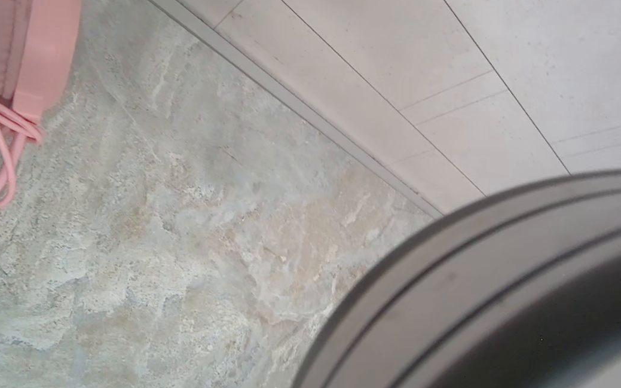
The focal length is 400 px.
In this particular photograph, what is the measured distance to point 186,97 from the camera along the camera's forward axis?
39.1 cm

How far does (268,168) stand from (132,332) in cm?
21.2

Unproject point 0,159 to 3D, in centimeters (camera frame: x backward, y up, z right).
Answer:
(-27.1, 2.3, -22.4)

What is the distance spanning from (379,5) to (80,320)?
37.6 centimetres

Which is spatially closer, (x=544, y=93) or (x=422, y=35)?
(x=422, y=35)

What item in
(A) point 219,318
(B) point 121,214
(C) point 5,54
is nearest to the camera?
(C) point 5,54

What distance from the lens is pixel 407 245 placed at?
0.256 ft

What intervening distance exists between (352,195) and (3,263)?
40.0cm

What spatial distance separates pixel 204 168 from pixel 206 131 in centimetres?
3.7

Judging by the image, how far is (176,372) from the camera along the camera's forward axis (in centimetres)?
33.6

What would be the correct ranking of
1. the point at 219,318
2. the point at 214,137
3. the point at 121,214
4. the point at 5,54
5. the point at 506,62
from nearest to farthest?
1. the point at 5,54
2. the point at 121,214
3. the point at 219,318
4. the point at 214,137
5. the point at 506,62

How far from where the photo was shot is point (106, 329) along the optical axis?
30.2cm

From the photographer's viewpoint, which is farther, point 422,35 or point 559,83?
point 559,83

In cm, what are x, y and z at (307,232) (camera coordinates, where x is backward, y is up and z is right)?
(-47.9, -4.5, -0.7)

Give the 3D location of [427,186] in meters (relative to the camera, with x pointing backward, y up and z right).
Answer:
(-0.702, 0.010, 0.195)

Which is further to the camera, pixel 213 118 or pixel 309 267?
pixel 309 267

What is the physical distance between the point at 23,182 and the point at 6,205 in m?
0.02

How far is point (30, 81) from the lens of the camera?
22.5 centimetres

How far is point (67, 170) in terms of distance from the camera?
0.30 meters

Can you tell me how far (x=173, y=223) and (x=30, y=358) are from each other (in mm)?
142

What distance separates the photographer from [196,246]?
0.37 metres

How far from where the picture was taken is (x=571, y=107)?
1.603 feet

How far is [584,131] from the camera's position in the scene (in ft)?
1.71
